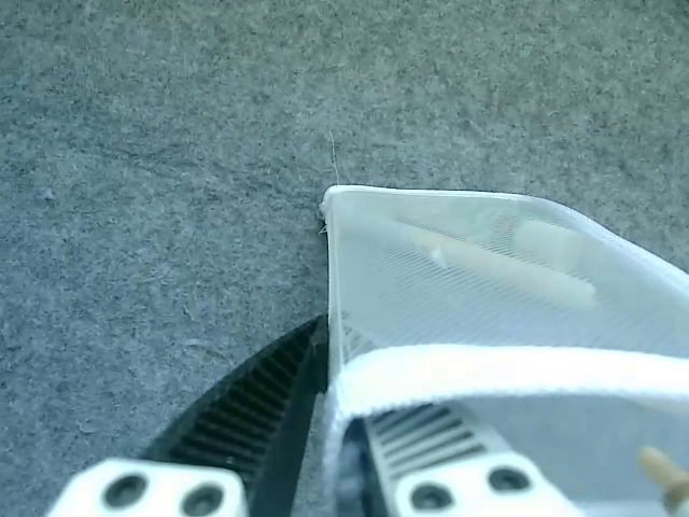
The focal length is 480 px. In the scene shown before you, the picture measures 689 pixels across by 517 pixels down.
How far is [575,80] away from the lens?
29.7 centimetres

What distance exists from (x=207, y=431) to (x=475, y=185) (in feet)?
0.778

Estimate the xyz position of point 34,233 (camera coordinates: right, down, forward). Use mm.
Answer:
(-174, -14, 272)

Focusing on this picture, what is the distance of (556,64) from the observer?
0.297m

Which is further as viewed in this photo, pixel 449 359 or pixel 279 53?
pixel 279 53

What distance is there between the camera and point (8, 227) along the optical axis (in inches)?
10.67

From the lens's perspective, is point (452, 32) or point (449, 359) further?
point (452, 32)

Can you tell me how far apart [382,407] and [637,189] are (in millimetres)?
271

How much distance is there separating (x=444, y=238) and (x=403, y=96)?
9.2 cm

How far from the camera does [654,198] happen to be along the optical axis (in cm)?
29.5

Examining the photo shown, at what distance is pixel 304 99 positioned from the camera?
0.942ft

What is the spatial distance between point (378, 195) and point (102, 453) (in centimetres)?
21.0

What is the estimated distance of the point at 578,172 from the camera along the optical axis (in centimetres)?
29.3

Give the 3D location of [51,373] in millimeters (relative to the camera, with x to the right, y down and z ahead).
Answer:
(-162, 63, 268)

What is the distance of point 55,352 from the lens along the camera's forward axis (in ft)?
0.881

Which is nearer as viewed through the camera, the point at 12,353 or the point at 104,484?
the point at 104,484

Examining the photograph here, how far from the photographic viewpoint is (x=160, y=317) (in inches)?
10.76

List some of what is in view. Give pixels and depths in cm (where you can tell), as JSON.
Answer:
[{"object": "white mesh pouch", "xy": [463, 303]}, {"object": "pale cream stick", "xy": [483, 264]}, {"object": "small white block", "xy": [552, 238], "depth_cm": 26.2}]
